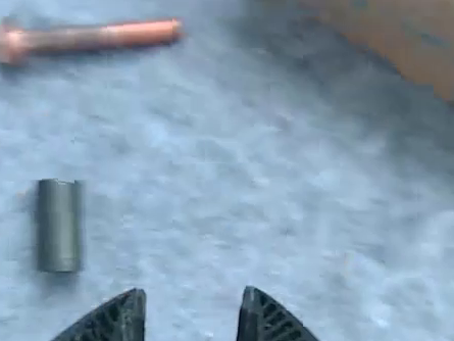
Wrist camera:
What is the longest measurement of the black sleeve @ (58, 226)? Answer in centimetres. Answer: approx. 3.4 centimetres
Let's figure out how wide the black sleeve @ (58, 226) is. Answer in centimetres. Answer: approx. 1.7 centimetres
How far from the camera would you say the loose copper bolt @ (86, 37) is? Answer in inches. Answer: approx. 7.1 inches
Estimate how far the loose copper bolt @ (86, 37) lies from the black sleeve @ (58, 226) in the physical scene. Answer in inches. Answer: approx. 2.9 inches
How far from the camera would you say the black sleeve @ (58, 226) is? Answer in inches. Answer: approx. 6.6 inches
